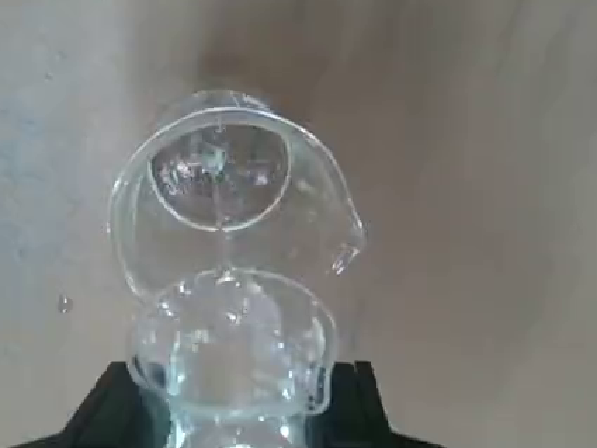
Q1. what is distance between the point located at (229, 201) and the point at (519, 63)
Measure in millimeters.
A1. 159

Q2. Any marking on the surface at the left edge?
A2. Faint bluish smudges

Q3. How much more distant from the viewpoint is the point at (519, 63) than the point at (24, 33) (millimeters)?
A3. 46

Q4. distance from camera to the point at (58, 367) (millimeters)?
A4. 284

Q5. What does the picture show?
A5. A dark gripper holds a clear vessel right by a clear, spouted beaker on a pale surface.

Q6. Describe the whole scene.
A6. Seen from above, a clear round beaker with a pouring spout stands on a plain beige-grey surface. A second clear vessel is held between dark gripper jaws at the bottom of the view, overlapping the beaker. A small clear droplet lies on the surface to the left, and soft shadows fall across the background.

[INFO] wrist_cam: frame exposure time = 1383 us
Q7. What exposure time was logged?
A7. 1383 us

